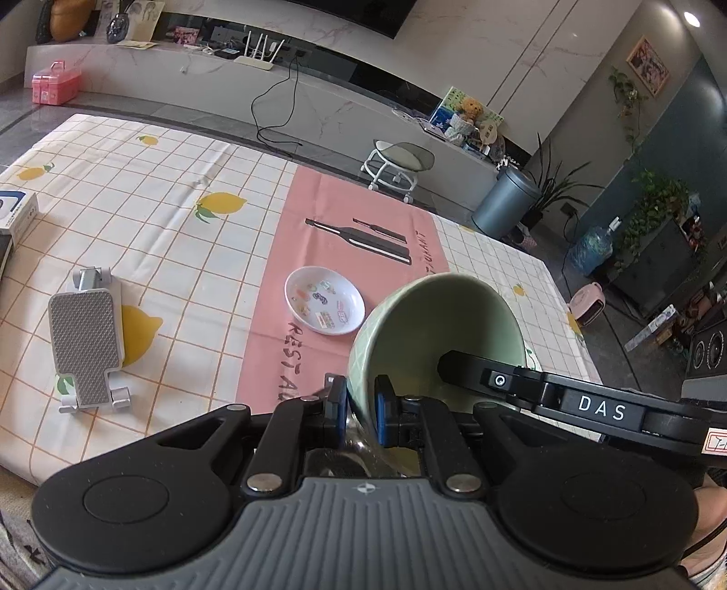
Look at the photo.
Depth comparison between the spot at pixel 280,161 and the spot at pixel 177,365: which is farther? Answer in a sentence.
The spot at pixel 280,161 is farther.
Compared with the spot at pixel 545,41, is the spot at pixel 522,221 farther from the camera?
yes
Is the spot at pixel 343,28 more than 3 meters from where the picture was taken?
no
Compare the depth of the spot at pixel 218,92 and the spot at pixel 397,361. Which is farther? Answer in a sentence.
That's the spot at pixel 218,92.
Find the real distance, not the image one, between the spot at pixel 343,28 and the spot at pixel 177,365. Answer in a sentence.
I get 1.86 meters.
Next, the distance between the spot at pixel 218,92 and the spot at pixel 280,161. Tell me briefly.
1.27 meters or so.
